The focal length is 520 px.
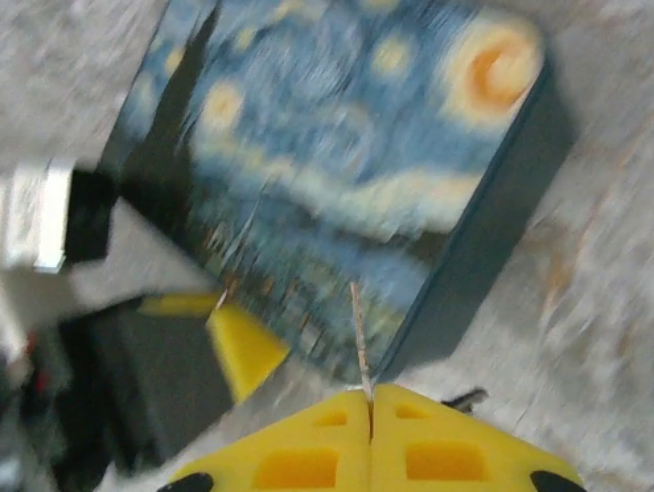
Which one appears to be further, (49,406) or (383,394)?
(49,406)

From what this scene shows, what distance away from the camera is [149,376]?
19.8 centimetres

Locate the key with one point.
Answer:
[361,348]

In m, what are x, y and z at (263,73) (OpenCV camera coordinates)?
(-0.024, -0.067, 0.200)

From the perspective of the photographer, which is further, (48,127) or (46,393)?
(48,127)

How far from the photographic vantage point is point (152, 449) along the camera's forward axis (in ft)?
0.666

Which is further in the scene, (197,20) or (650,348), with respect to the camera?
(197,20)

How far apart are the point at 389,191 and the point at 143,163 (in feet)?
0.409

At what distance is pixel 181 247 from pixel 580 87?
180 millimetres

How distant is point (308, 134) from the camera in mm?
186

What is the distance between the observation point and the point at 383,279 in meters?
0.165

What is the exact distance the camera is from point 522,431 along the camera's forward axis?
0.211 m

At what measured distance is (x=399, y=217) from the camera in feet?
0.534

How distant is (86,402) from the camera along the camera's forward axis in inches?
7.75

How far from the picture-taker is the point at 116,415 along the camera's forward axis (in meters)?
0.205

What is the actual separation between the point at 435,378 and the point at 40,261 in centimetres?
16.8

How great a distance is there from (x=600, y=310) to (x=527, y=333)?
30mm

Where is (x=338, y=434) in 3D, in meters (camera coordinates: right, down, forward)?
(0.002, 0.027, 0.075)
